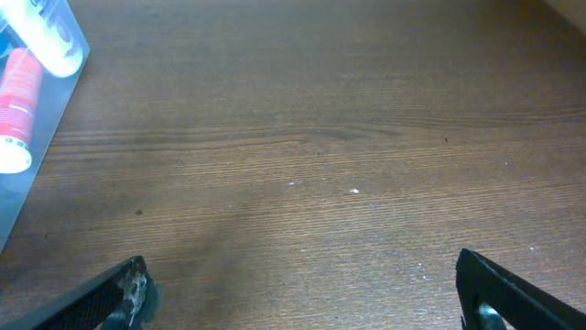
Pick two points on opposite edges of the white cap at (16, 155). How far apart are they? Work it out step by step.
True size ≈ 2.3 cm
Edges: (16, 144), (16, 172)
Apparent size = 172 - 144 = 28 px
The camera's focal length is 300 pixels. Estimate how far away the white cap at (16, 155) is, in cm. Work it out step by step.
Depth = focal length · true size / apparent size = 300 · 2.3 / 28 = 24.6 cm
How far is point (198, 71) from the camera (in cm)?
34.3
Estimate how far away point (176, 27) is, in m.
0.392
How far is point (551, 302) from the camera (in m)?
0.062
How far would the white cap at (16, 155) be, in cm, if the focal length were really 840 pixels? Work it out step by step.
Depth = focal length · true size / apparent size = 840 · 2.3 / 28 = 69.0 cm
